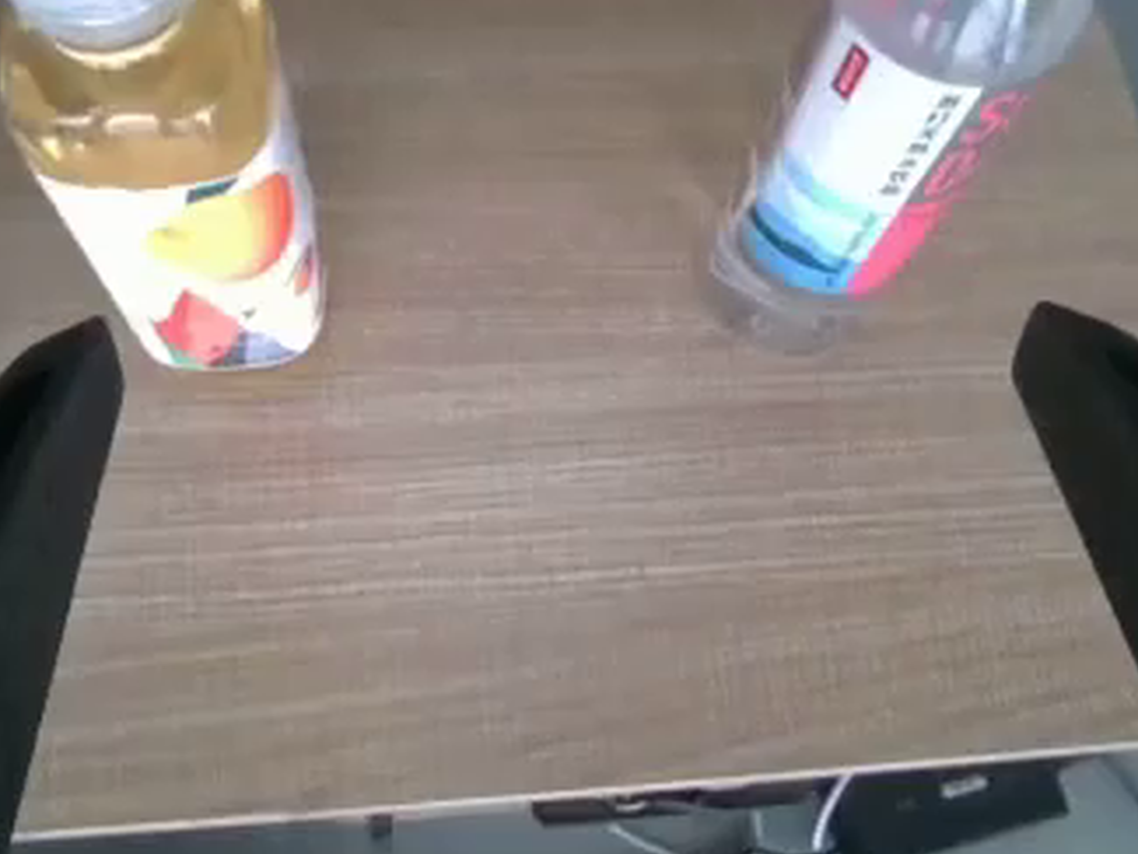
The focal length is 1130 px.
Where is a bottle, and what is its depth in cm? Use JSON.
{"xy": [940, 47], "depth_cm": 23.8}
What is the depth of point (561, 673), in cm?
33.5
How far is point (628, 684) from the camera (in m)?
0.335
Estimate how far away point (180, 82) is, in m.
0.236
